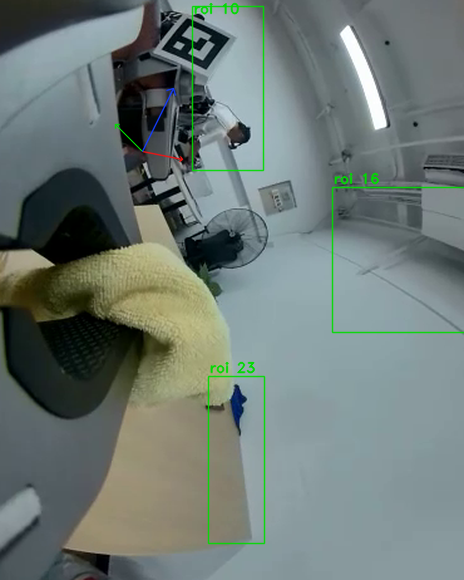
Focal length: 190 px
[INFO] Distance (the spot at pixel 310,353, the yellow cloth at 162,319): 1.1 m
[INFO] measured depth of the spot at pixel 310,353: 1.0 m
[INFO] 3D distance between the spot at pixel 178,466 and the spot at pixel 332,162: 3.8 m
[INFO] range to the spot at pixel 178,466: 0.3 m
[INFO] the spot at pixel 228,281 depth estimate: 2.3 m
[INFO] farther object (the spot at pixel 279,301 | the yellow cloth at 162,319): The spot at pixel 279,301
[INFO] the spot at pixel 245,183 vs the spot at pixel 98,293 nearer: The spot at pixel 98,293
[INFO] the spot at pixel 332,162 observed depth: 2.5 m
